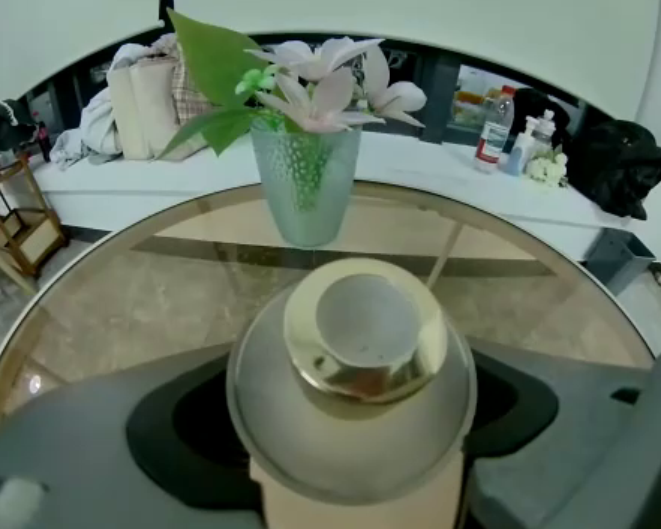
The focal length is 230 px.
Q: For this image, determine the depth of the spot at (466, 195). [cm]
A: It's roughly 47.0 centimetres from the lens.
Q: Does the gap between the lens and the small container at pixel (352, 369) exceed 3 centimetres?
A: Yes
